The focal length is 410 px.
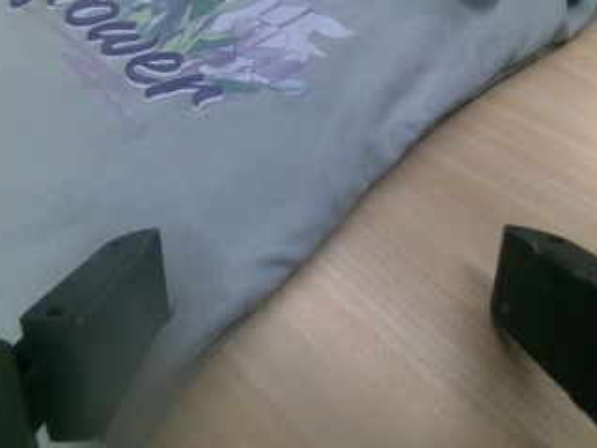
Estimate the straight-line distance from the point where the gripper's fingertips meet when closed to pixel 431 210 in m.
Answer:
0.03

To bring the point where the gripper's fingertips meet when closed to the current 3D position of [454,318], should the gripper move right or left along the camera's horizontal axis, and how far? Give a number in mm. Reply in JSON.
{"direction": "right", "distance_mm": 31}

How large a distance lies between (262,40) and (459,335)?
0.12 meters

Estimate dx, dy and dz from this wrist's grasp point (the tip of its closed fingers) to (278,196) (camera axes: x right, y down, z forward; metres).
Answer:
(-0.013, -0.014, 0.002)

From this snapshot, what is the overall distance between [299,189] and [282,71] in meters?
0.05

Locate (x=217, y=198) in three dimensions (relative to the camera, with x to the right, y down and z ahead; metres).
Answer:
(-0.023, -0.007, 0.115)

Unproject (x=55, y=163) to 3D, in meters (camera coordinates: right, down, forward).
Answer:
(-0.075, -0.019, 0.123)

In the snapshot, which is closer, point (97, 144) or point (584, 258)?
point (584, 258)

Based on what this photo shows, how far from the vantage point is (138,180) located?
119mm

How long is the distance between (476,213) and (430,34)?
0.07 m

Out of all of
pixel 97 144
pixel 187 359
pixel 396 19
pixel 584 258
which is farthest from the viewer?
pixel 396 19

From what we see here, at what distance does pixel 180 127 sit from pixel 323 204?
55 millimetres

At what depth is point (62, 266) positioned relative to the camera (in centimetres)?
10.7

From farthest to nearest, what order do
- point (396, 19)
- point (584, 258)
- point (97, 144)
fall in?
point (396, 19) > point (97, 144) > point (584, 258)

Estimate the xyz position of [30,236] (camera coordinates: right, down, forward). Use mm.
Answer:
(-75, 3, 111)

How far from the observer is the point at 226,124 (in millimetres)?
128

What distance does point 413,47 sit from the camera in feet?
0.45

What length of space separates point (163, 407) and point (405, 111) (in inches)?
4.06

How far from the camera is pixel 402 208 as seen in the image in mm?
115

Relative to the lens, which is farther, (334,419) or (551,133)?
(551,133)

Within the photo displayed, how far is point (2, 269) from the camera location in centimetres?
10.7

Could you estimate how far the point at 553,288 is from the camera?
7.1 cm

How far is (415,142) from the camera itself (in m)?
0.13

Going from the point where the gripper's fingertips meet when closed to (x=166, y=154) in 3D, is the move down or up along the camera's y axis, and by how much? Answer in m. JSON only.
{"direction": "up", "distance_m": 0.028}

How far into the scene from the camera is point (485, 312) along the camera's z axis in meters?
0.10

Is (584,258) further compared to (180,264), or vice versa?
(180,264)

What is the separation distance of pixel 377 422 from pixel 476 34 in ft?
0.40
